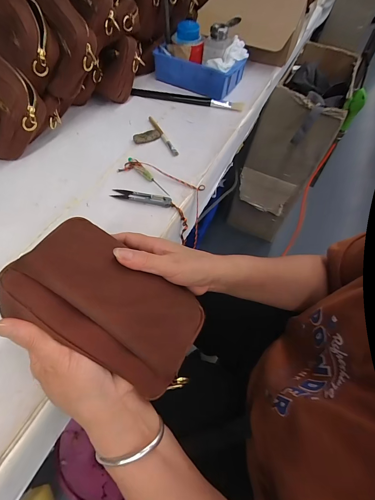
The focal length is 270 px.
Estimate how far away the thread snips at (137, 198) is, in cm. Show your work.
Edge pixels: (113, 191), (172, 202)
True size ≈ 9.9 cm
Size in the image = sqrt((172 - 113)^2 + (202 - 191)^2) = 60 px
Distance = focal length * true size / size in the image = 270 * 9.9 / 60 = 44.5 cm
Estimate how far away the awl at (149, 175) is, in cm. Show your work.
Edge pixels: (127, 159), (169, 194)
True size ≈ 9.4 cm
Size in the image = sqrt((169 - 127)^2 + (194 - 159)^2) = 55 px
Distance = focal length * true size / size in the image = 270 * 9.4 / 55 = 46.1 cm
